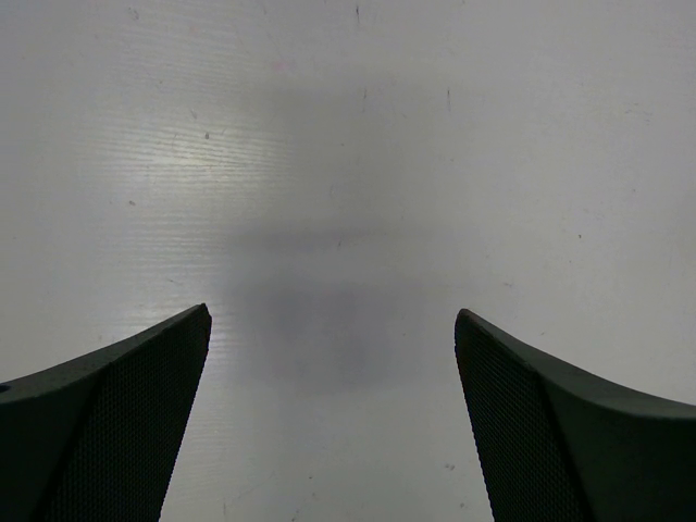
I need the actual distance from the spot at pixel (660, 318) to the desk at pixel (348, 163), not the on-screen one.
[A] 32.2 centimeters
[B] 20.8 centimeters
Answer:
A
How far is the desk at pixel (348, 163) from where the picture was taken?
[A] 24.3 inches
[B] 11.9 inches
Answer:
B
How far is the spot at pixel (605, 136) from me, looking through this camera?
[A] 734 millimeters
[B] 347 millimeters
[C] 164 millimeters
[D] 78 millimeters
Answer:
B
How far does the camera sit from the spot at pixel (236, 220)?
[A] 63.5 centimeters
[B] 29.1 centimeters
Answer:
B
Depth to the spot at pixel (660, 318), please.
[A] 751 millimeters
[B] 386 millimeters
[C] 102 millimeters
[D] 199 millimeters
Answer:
B
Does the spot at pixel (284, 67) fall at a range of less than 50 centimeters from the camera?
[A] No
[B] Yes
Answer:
B
